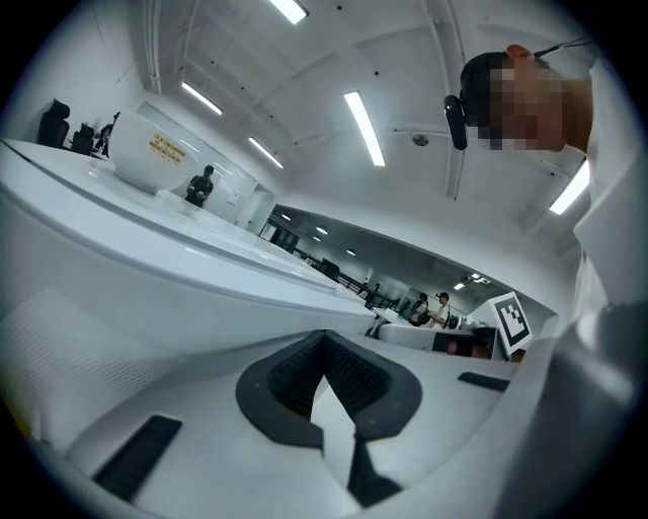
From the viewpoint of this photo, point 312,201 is 4.39 m away.
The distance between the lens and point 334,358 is 0.09 m.
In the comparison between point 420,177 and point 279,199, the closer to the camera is point 420,177.
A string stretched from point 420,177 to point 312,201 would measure 2.93 m.
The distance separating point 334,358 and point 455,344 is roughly 0.13 m.
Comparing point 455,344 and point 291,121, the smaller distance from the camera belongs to point 455,344.
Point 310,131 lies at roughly 3.23 m from the camera.
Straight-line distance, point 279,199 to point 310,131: 2.58 m.
